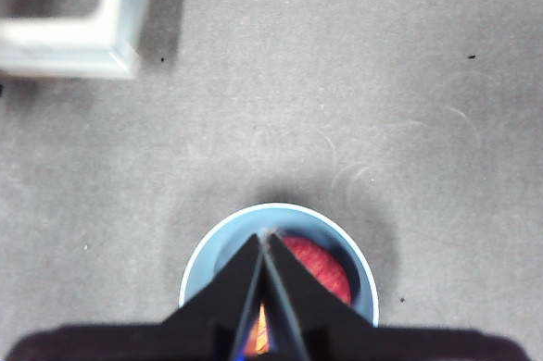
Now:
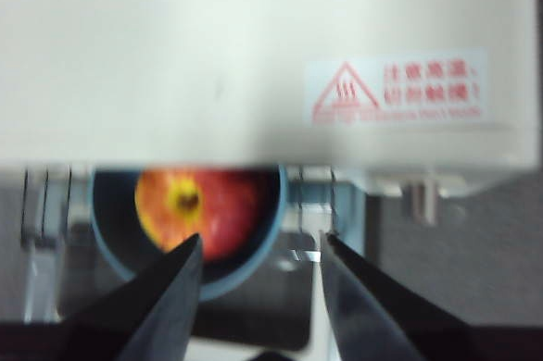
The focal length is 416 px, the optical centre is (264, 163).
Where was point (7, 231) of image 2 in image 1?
out of view
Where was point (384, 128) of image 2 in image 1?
out of view
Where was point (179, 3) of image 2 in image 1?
out of view
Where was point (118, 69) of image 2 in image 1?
out of view
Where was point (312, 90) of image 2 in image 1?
out of view
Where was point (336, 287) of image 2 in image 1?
on the gripper
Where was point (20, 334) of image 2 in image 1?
on the gripper
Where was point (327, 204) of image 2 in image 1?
out of view
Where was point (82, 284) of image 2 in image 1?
out of view
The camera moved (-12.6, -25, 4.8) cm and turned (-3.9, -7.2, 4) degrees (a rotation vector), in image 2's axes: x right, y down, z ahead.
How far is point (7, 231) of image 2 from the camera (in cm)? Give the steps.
Match in image 1: out of view, so can't triangulate
Depth ≈ 43.1 cm
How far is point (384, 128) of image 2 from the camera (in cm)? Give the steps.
Match in image 1: out of view, so can't triangulate
Depth ≈ 12.9 cm
